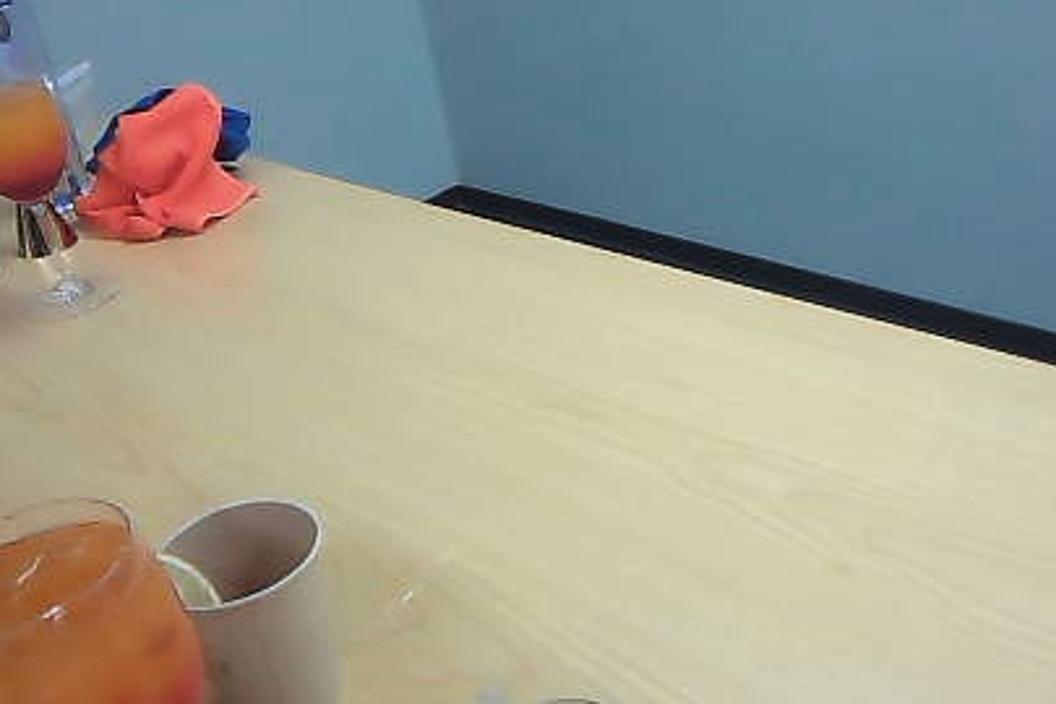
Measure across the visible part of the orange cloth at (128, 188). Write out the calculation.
Real size ≈ 14.2 cm
Opposite edges: (79, 213), (215, 145)
Size in the image = √((215 - 79)² + (213 - 145)²) = 152 px
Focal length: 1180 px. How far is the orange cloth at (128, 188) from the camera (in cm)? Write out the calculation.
Distance from the camera = focal length · real size / size in the image = 1180 · 14.2 / 152 = 110.2 cm
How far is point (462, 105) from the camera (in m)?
2.731
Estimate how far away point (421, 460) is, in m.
0.743
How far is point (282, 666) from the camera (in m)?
0.526
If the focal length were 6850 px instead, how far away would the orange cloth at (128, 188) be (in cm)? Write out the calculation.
Distance from the camera = focal length · real size / size in the image = 6850 · 14.2 / 152 = 639.9 cm
